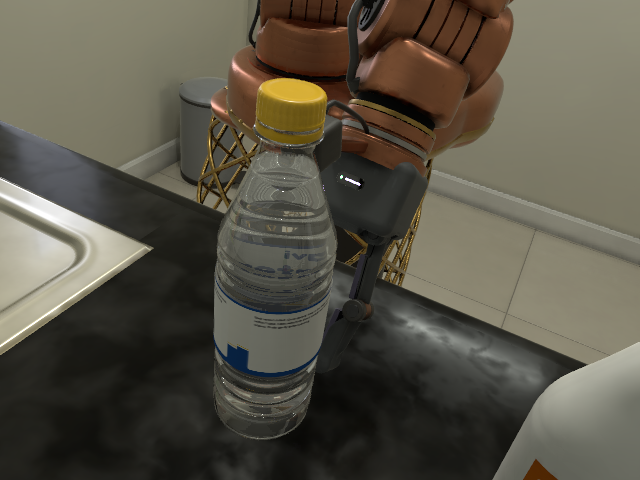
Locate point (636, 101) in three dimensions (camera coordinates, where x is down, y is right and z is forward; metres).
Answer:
(-0.477, 1.091, 1.905)

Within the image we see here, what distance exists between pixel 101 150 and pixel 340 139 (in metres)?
1.84

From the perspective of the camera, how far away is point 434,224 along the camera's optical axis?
7.215ft

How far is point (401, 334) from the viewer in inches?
17.30

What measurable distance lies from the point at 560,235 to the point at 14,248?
2.16 metres

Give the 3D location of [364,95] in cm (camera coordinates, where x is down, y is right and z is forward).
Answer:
(-9.3, 2.9, 35.5)

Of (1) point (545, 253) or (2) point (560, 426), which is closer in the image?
(2) point (560, 426)

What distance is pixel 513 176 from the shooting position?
7.310 feet

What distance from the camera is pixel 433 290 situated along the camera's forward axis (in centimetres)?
185.7

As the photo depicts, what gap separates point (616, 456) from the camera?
231 mm

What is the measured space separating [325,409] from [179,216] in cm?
25.3

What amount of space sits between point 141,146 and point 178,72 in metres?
0.33

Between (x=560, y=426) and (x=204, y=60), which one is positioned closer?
(x=560, y=426)

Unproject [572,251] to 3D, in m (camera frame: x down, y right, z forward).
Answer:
(0.045, 0.991, 2.169)

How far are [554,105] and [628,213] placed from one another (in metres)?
0.50

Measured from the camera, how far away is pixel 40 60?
5.229 feet

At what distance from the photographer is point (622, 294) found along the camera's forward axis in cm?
197.8

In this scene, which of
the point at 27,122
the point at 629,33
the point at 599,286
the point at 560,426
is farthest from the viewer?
the point at 599,286

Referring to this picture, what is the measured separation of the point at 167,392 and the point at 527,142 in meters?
2.05

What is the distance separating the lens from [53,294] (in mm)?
422

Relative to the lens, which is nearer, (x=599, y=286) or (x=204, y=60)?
(x=599, y=286)

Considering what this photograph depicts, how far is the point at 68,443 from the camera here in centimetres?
32.8

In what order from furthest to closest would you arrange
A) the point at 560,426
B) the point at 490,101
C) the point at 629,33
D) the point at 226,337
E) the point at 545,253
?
the point at 545,253 → the point at 629,33 → the point at 490,101 → the point at 226,337 → the point at 560,426
